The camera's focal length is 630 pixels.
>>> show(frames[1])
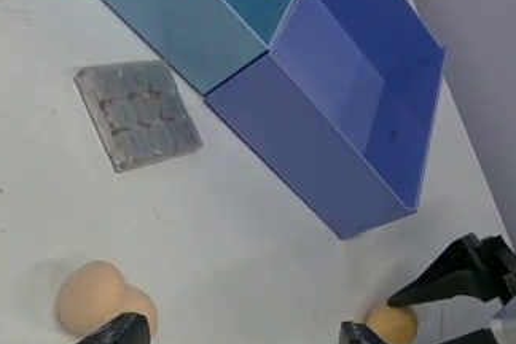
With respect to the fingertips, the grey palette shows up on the left side of the frame.
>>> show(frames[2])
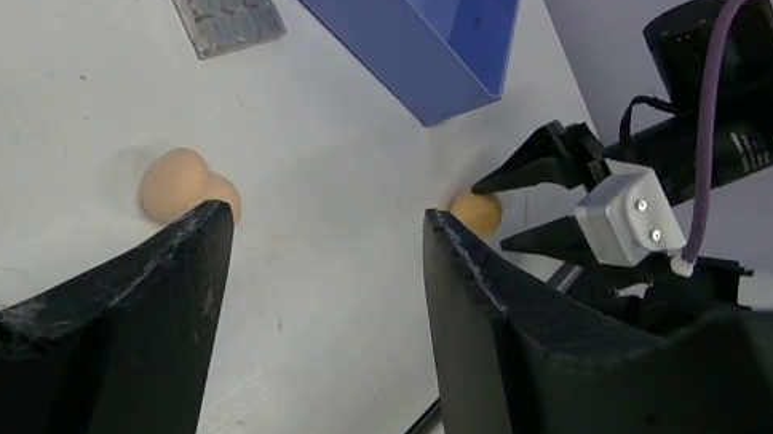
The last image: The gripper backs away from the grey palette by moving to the right.
